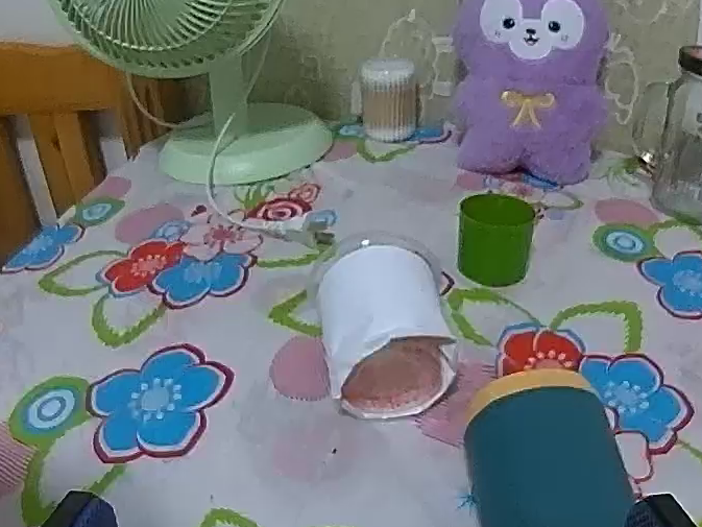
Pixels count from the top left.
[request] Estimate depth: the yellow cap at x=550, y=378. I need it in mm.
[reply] around 276 millimeters
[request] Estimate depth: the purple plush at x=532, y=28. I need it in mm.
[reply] around 498 millimeters
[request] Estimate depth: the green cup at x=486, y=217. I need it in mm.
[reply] around 445 millimeters
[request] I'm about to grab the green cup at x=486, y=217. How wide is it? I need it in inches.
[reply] around 1.9 inches
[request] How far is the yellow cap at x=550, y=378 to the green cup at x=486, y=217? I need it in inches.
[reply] around 7.7 inches
